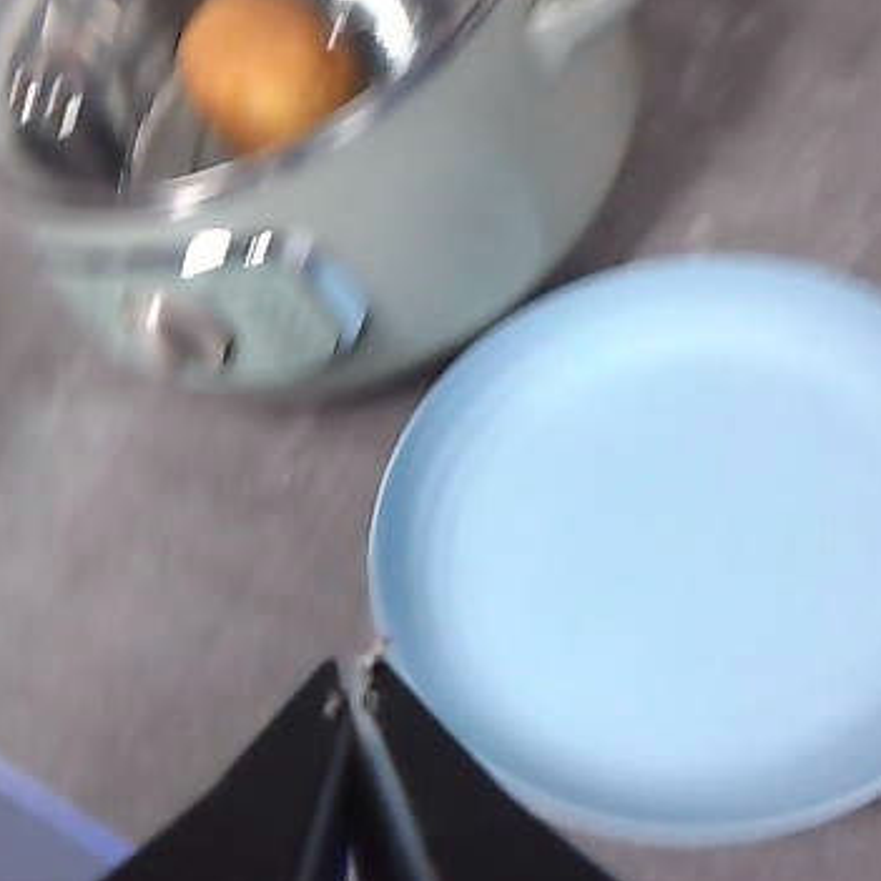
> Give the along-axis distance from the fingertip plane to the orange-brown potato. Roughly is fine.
Looks like 32 centimeters.
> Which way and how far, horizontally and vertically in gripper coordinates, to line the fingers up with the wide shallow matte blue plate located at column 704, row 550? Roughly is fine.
The gripper should go 11 centimeters to the right and 9 centimeters down.
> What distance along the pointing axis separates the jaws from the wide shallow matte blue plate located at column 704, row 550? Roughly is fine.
Something like 22 centimeters.
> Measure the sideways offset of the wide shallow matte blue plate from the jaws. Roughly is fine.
Probably 11 centimeters to the right.
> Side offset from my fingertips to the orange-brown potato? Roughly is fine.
3 centimeters to the left, more or less.
